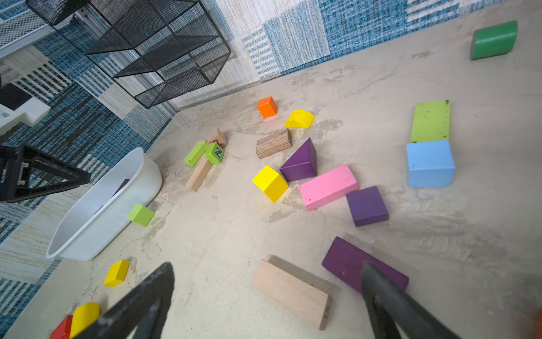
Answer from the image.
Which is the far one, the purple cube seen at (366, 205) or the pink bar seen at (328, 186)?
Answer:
The pink bar
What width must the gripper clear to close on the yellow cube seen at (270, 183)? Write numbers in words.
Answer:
Forty-one millimetres
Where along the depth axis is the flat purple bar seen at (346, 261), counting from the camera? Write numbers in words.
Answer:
One hundred sixty-five millimetres
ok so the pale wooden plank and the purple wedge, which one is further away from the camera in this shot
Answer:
The purple wedge
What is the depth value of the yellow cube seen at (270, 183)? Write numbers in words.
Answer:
Two hundred forty millimetres
